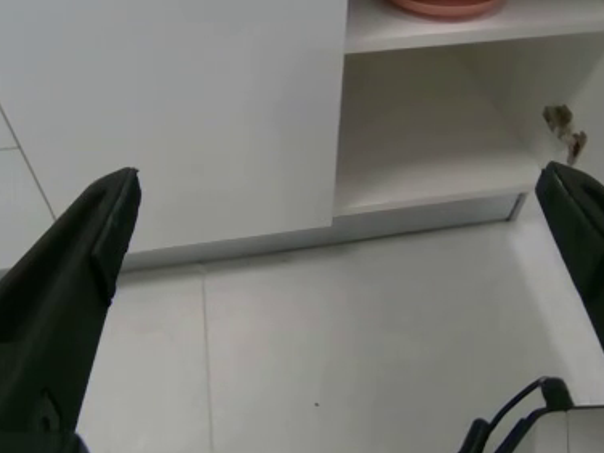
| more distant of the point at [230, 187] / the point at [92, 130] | The point at [230, 187] |
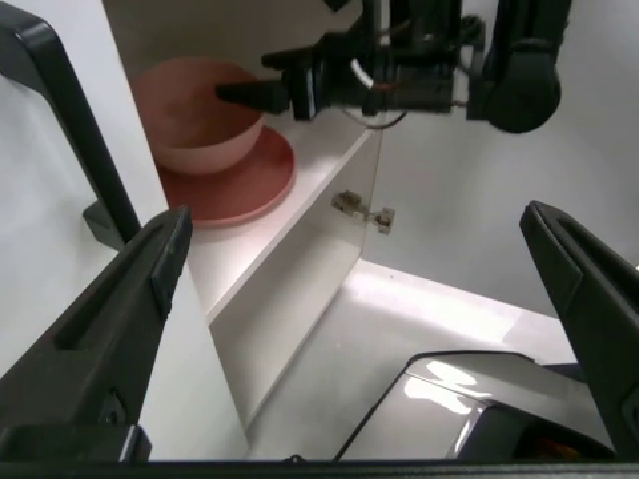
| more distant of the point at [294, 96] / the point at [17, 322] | The point at [294, 96] |
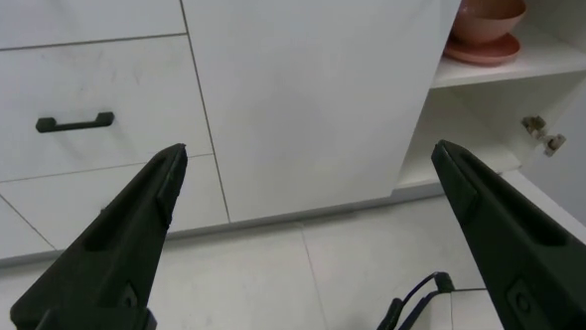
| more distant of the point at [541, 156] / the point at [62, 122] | The point at [541, 156] |
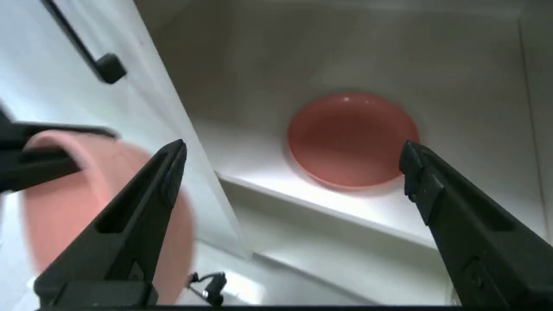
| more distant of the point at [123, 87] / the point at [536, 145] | The point at [536, 145] |
